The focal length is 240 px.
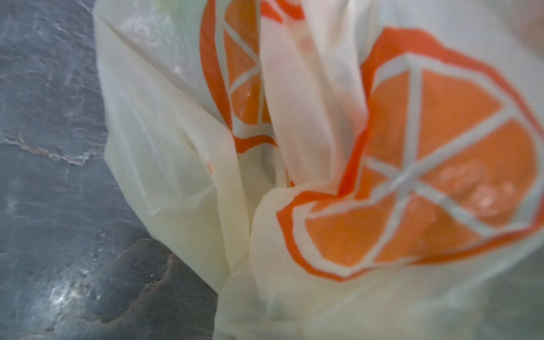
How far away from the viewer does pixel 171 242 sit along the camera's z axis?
4.15 inches

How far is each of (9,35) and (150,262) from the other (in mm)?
97

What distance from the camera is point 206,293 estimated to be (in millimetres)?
109

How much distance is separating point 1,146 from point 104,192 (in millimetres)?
36

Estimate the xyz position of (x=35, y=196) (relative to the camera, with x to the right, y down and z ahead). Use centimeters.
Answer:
(-8.8, 0.9, 8.7)

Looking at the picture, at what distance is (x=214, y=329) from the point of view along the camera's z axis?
10.8 centimetres

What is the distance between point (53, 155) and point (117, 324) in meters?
0.067

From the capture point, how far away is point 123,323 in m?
0.096

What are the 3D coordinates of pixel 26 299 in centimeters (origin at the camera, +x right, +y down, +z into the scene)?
(-8.9, 4.4, 8.5)

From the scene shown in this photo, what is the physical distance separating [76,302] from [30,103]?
0.240ft

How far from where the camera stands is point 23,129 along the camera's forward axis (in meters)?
0.086

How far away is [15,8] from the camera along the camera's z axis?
0.087 m

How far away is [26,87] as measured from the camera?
0.087m

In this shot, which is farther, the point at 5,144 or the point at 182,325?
the point at 182,325

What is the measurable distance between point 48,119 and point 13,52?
25mm

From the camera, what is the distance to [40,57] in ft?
0.292

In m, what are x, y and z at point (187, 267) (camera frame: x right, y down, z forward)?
(-0.038, 0.041, 0.106)

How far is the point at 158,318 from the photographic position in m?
0.101

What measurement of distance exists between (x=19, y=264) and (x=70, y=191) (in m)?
0.028
